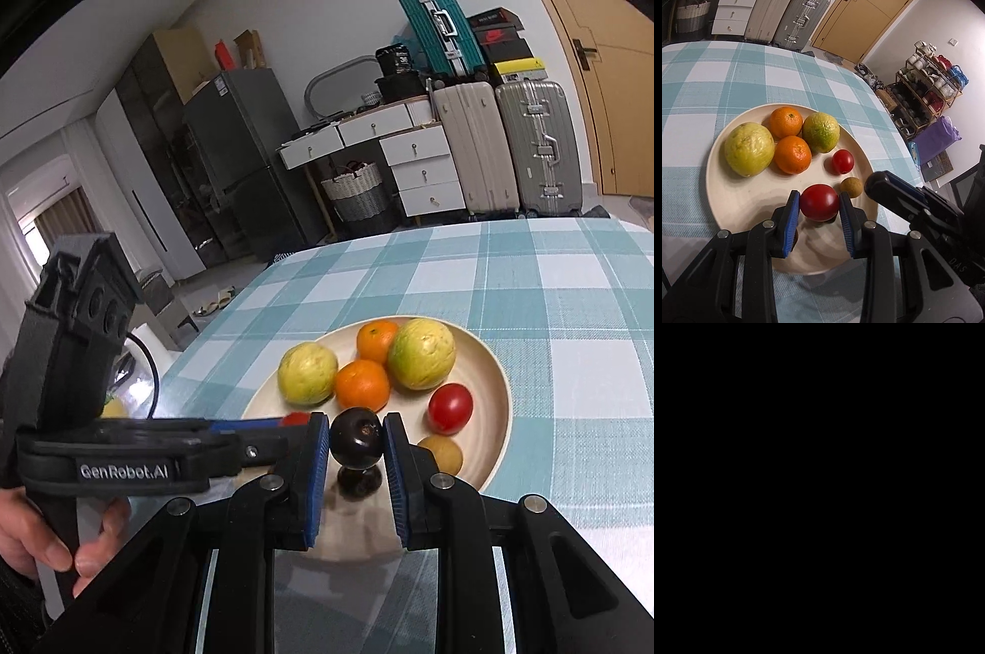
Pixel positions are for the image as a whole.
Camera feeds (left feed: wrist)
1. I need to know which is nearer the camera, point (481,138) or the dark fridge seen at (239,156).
Point (481,138).
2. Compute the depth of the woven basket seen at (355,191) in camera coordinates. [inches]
About 67.8 in.
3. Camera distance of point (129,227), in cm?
About 288.9 cm.
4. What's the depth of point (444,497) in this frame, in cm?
About 6.6 cm.
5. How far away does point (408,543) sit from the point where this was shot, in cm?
About 6.2 cm.
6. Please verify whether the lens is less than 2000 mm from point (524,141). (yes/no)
Yes.
